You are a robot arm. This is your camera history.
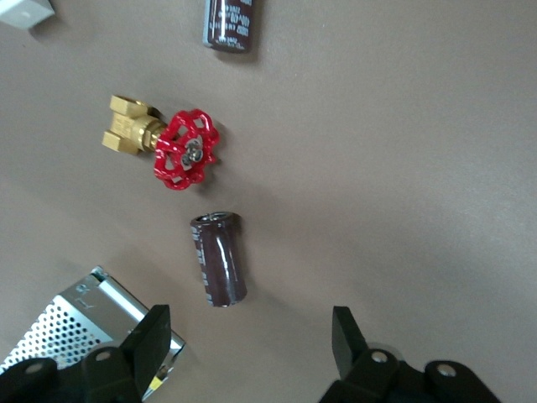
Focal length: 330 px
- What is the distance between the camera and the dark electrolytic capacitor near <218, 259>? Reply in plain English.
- That's 22.0 cm.
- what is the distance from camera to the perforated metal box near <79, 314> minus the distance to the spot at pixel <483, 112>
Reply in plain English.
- The perforated metal box near <79, 314> is 3.0 cm farther back.
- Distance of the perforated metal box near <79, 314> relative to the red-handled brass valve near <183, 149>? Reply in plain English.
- Around 14.6 cm.
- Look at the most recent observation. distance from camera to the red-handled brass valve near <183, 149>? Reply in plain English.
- About 18.7 cm.
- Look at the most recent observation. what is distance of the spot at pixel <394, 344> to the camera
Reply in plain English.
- 24.5 cm, roughly.
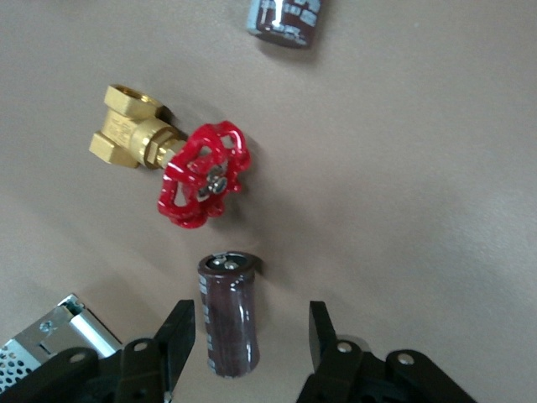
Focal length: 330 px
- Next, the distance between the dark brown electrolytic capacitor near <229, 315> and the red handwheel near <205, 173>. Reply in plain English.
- Around 7.5 cm.
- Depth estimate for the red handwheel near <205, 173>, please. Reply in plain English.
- About 13.3 cm from the camera.
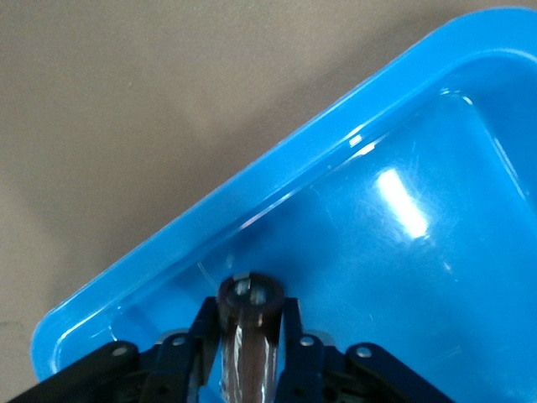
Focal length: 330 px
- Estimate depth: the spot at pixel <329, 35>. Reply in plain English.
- 13.6 cm from the camera.
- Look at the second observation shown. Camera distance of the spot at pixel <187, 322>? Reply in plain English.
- Approximately 14.8 cm.
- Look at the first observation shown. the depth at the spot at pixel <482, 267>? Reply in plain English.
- I'd say 22.3 cm.
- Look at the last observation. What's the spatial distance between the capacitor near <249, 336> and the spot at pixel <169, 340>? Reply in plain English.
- Roughly 3.1 cm in a straight line.
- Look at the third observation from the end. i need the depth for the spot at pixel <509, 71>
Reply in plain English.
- Its depth is about 19.3 cm.
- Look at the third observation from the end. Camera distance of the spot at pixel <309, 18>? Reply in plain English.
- Approximately 20.1 cm.
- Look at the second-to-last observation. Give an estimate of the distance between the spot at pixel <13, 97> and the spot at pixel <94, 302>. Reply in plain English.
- About 12.8 cm, straight-line.
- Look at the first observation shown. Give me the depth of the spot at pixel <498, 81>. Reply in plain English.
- 19.5 cm from the camera.
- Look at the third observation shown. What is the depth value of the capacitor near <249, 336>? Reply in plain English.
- Roughly 13.2 cm.
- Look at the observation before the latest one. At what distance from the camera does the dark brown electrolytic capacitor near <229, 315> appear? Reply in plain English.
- 16.3 cm from the camera.
